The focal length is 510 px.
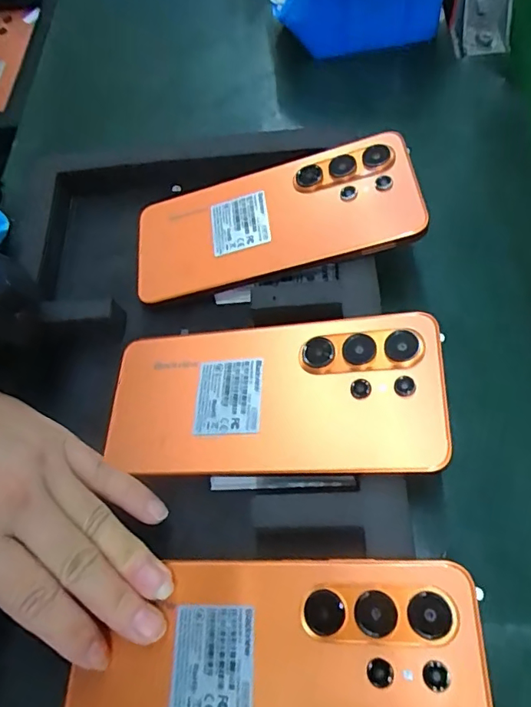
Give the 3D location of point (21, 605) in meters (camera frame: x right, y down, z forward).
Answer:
(-0.096, 0.099, 0.201)

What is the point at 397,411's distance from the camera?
0.757ft

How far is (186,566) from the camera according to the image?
22.6 cm

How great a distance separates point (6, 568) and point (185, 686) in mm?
86

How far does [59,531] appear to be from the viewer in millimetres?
214

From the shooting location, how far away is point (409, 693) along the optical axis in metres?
0.185

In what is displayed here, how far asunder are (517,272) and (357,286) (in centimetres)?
10.4

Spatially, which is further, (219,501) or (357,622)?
(219,501)

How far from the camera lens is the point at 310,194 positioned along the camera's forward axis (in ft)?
0.982

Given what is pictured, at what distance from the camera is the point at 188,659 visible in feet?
0.693

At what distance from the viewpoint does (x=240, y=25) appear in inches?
18.75

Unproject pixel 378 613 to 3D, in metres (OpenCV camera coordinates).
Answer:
(0.044, 0.100, 0.197)

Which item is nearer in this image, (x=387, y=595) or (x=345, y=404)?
(x=387, y=595)

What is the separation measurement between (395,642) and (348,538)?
4.3 cm

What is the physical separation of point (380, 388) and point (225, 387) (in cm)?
7.7

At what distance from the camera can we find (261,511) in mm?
233

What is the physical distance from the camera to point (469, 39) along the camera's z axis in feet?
1.312

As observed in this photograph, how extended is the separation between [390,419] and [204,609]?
0.378 ft

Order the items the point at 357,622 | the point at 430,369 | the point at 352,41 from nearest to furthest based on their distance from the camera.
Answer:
the point at 357,622, the point at 430,369, the point at 352,41

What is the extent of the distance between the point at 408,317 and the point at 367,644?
14.2 centimetres

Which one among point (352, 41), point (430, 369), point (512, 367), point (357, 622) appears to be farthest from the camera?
point (352, 41)

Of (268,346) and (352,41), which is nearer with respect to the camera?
(268,346)

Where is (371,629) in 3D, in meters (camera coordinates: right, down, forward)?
(0.041, 0.106, 0.196)
